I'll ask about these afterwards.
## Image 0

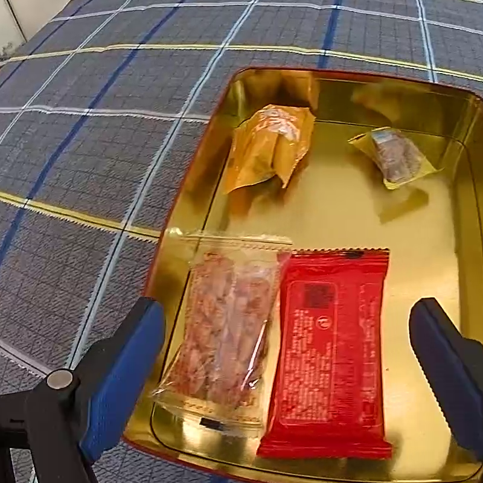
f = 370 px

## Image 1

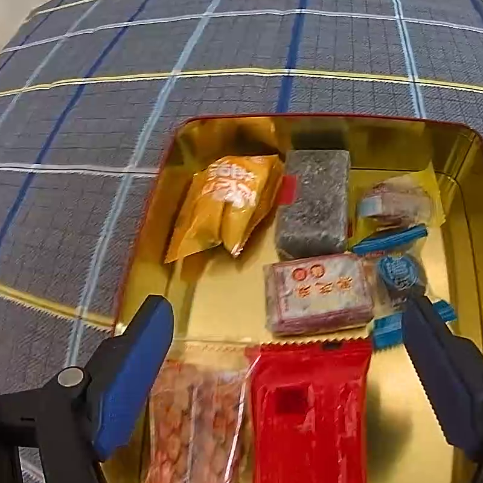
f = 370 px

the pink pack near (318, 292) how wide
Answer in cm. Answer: 5.2 centimeters
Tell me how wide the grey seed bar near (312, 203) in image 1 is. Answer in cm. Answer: 3.2 centimeters
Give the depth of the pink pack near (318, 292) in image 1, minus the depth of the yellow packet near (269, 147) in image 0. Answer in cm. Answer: -5.0 centimeters
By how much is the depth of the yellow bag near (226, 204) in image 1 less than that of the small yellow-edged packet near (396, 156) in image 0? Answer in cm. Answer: 4.0 centimeters
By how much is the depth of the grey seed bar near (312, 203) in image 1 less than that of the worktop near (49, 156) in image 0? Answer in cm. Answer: 8.3 centimeters
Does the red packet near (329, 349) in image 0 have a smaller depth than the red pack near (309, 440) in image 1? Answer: no
